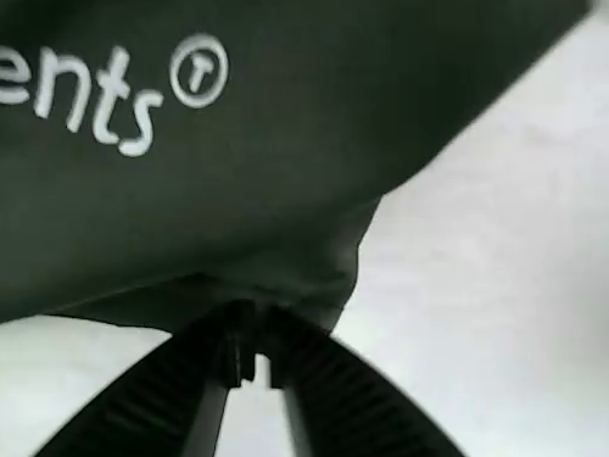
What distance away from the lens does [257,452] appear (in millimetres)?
193

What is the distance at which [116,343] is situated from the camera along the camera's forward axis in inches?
6.20

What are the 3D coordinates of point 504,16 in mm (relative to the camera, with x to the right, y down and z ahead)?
(44, -47, 125)

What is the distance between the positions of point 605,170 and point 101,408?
0.137 metres

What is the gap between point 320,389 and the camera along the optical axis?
0.101 metres

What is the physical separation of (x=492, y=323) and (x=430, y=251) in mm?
38

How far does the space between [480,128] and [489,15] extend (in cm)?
2.7

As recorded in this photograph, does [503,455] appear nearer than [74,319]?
No

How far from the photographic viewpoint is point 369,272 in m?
0.158

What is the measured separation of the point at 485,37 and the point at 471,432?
14.1cm

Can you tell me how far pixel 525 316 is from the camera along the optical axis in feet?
0.578

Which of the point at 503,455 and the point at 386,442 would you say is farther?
the point at 503,455

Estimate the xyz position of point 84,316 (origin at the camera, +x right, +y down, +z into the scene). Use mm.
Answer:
(-61, 24, 149)

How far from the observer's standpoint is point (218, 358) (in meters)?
0.112

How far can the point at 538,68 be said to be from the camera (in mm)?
133

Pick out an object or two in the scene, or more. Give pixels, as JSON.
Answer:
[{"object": "black shirt", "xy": [137, 166]}]

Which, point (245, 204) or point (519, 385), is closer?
point (245, 204)

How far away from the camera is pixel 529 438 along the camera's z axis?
0.208 metres
